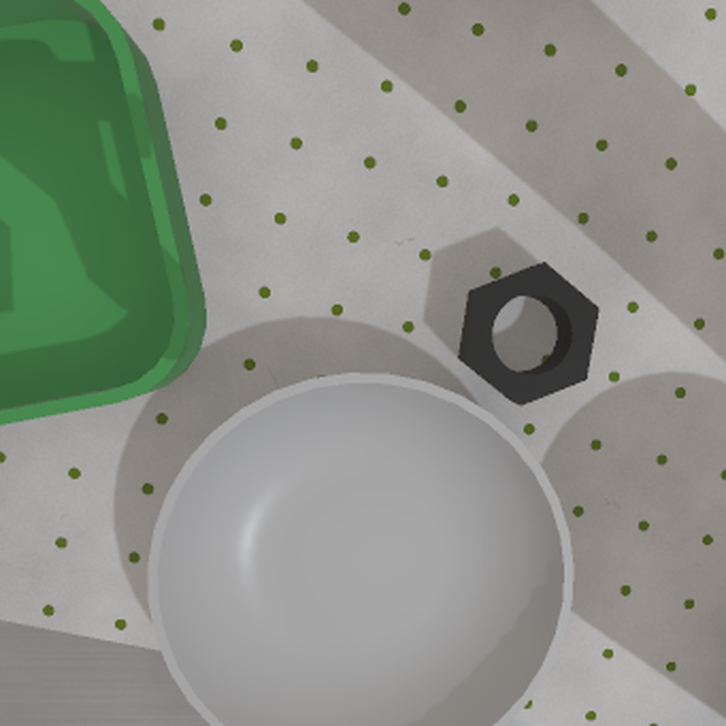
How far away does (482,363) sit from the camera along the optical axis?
0.815ft

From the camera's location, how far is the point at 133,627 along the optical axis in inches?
10.78

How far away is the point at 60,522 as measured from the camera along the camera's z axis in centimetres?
27.2

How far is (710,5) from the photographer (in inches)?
10.34

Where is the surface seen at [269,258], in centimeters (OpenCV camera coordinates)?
(-2.9, -3.3, 26.7)

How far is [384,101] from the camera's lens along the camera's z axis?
0.265 metres

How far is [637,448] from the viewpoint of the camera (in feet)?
0.886

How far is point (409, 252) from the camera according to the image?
0.267 meters

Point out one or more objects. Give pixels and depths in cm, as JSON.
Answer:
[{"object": "bowl", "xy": [360, 578], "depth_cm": 26.8}, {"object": "nut", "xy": [567, 341], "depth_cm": 25.3}]

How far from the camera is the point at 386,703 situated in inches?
10.40

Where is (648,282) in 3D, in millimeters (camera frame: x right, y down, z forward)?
(95, -27, 267)

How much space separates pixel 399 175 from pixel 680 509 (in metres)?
0.147
